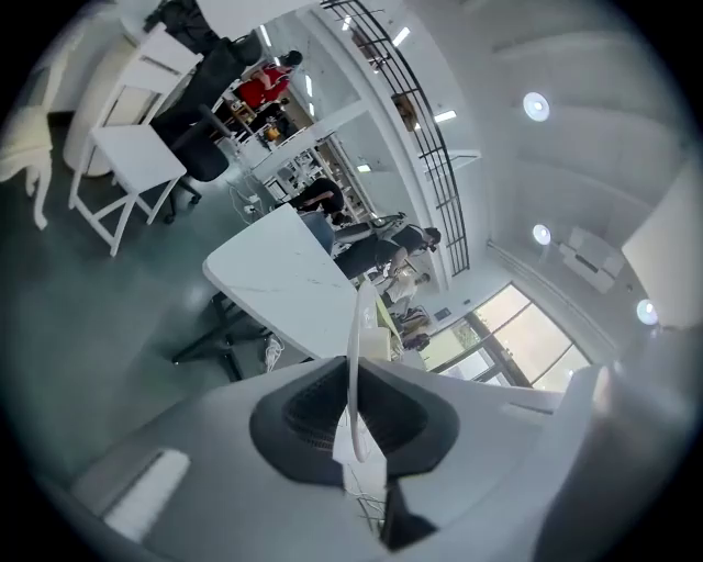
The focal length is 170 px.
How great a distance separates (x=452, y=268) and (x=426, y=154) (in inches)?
137.71

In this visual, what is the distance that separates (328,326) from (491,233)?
20.600 ft

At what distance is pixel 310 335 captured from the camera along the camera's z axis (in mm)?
359

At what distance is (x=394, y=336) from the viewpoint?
208.7 centimetres

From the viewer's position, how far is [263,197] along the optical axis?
231.2 cm

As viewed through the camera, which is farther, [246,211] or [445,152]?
[445,152]

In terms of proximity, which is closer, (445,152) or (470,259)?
(445,152)

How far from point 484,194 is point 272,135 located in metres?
7.07

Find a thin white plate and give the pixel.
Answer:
[355,336]

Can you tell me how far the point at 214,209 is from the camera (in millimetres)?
1212

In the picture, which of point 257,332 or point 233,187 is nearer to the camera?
point 257,332

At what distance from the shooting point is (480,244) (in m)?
4.62

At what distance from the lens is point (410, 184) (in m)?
3.00

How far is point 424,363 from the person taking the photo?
3.96m

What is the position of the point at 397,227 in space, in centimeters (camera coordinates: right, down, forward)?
(46.4, -49.4, 157.1)

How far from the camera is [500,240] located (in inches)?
176.42

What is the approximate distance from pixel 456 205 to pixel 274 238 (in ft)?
15.31

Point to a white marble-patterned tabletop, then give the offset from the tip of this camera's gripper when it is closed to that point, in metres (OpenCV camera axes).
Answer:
(281, 288), offset (-0.162, -0.030, 0.248)

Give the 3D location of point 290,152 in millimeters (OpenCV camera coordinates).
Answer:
(-967, -2047, 2236)

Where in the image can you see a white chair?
(125, 153)
